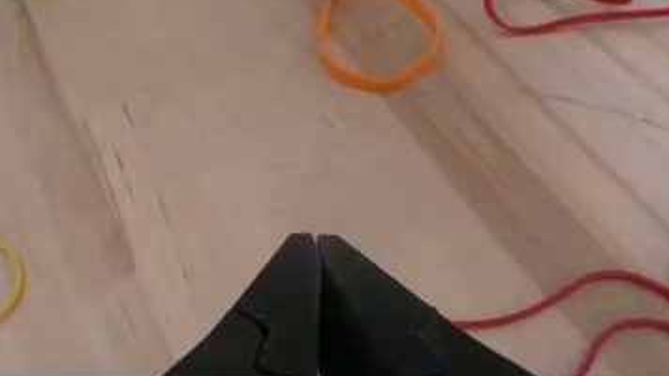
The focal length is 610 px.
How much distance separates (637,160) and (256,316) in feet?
0.637

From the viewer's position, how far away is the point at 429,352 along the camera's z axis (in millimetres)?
67

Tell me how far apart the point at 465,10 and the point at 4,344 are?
221 millimetres

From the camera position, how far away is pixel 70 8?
0.269 meters

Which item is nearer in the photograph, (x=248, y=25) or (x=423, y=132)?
(x=423, y=132)

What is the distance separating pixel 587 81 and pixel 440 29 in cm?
6.1

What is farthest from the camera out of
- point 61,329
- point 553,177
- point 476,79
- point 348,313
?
point 476,79

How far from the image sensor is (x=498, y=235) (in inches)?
8.32

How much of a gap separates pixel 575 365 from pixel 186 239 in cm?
12.8

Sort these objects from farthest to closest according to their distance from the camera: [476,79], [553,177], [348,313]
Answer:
1. [476,79]
2. [553,177]
3. [348,313]

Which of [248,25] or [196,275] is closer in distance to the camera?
[196,275]

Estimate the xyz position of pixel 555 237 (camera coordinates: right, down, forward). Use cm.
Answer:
(7.2, 1.6, 21.2)

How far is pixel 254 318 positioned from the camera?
0.072 m

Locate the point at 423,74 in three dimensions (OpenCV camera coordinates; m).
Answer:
(0.035, -0.046, 0.247)

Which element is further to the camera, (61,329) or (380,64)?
(380,64)

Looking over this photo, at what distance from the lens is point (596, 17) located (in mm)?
260

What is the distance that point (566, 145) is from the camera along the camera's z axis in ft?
0.754

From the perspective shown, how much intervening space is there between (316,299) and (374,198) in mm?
141

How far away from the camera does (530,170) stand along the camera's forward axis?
0.737 feet

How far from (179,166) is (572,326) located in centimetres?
14.3

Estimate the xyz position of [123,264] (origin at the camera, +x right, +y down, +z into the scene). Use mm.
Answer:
(-73, 26, 205)

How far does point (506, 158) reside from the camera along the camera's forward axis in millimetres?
227

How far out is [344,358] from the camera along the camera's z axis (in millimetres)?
81
